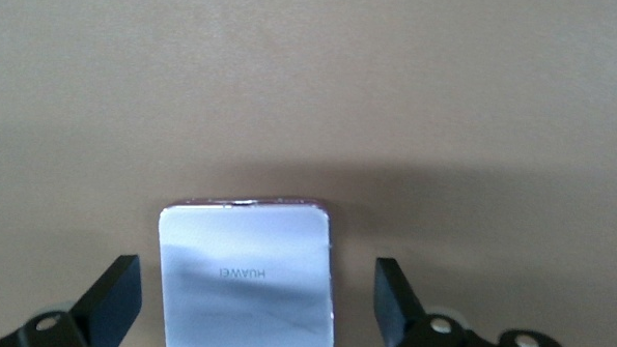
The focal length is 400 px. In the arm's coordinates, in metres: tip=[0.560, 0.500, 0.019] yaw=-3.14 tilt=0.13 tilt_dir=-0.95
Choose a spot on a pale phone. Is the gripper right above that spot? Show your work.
Pale phone: at (245, 283)
Going straight down, the gripper lands at: (263, 260)
Error right in the image ≈ -0.009 m
Error up in the image ≈ -0.011 m
Image right, in the arm's axes = (cos(yaw), sin(yaw)) = (cos(-3.14), sin(-3.14)) = (-1.000, -0.002)
Image up, in the arm's axes = (-sin(yaw), cos(yaw)) = (0.002, -1.000)
Move = error right × image right + error up × image up = -0.009 × (-1.000, -0.002) + (-0.011) × (0.002, -1.000) = (0.009, 0.011) m
Target = tip + move = (0.560, 0.500) + (0.009, 0.011) = (0.569, 0.511) m
Distance to move = √(0.009² + 0.011²) = 0.014 m
Lined up (within 0.02 m)? 0.014 < 0.02, so yes
